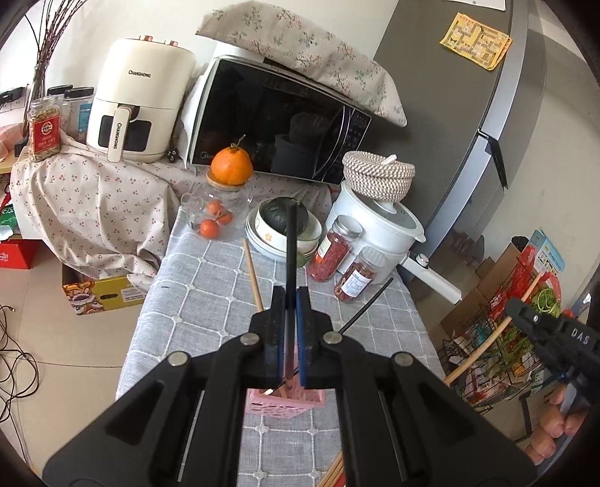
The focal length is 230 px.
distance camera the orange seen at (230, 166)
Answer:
0.393 meters from the camera.
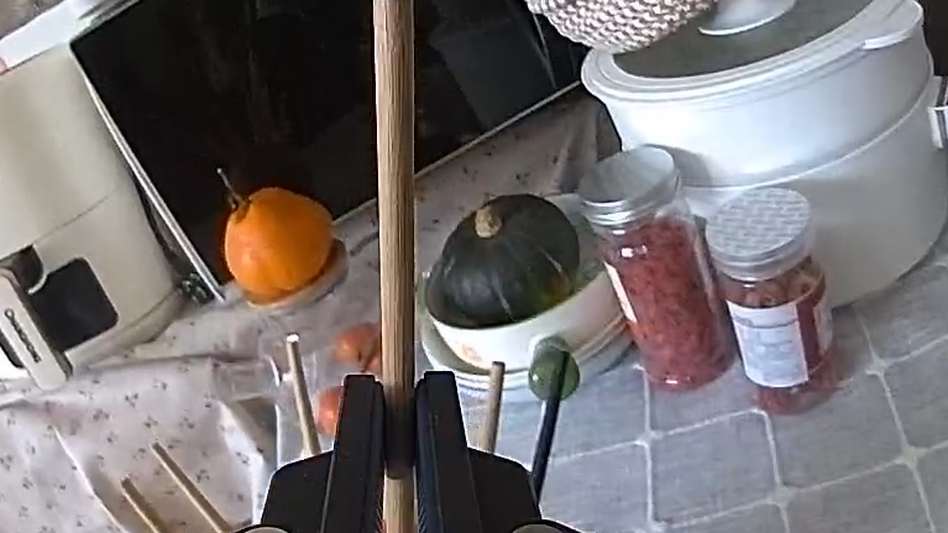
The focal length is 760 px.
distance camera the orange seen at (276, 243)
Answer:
0.510 meters from the camera.
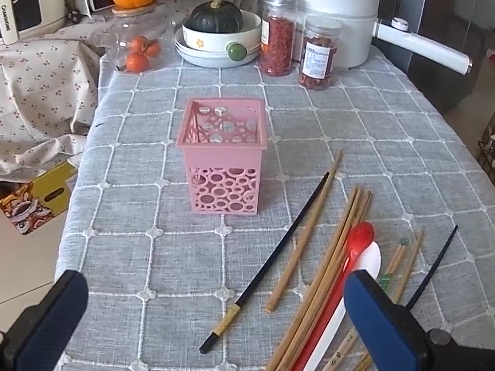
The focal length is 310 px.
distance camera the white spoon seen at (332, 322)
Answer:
0.228 meters from the camera.
